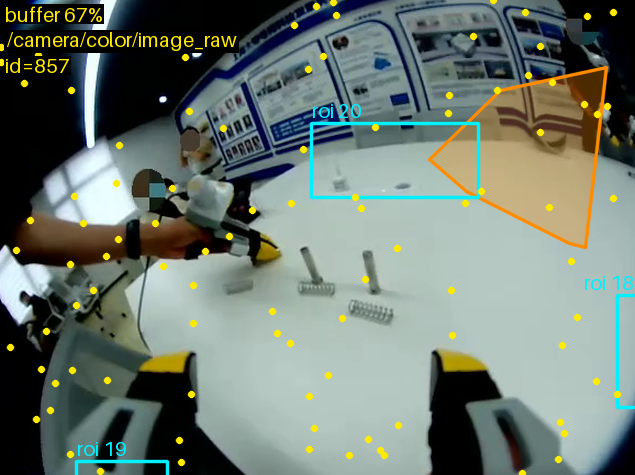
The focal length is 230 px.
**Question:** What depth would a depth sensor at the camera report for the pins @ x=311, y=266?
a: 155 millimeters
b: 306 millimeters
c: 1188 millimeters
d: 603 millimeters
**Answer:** b

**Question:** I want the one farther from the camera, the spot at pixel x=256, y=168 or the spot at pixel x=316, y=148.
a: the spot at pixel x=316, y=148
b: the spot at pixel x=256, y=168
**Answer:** b

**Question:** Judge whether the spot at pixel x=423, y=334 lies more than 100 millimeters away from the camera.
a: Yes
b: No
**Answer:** a

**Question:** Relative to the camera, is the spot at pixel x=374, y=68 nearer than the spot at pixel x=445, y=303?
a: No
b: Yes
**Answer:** a

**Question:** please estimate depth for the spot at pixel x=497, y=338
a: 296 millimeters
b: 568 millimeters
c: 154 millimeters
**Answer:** c

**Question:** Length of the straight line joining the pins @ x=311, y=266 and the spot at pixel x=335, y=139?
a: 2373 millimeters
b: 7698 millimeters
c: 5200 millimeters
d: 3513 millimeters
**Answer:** a

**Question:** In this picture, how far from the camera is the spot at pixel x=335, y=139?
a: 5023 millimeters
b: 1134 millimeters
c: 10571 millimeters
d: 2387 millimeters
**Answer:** d

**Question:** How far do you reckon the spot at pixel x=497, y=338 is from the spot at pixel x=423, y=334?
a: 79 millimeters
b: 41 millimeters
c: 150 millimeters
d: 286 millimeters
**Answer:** a

